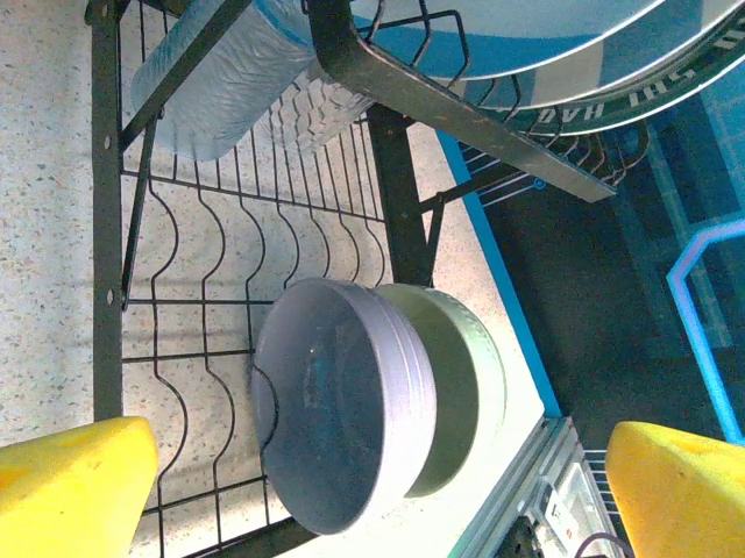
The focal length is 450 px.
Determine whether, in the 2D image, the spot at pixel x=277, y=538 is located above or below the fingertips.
Below.
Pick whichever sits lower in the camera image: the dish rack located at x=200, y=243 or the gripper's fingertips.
The gripper's fingertips.
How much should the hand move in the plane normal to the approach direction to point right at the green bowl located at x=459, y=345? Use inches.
2.0 inches to the right and 3.9 inches down.
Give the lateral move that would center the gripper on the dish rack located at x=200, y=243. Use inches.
5.5 inches to the left.
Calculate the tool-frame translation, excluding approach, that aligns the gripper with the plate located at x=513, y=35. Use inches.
2.0 inches to the right and 3.1 inches up.
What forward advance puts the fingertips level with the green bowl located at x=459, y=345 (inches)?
6.9 inches.
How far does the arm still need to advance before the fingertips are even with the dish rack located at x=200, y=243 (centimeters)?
25.8 centimeters.
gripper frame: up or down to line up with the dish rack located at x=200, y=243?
Down.
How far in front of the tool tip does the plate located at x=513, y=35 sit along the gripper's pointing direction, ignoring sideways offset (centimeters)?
13.2 centimeters.
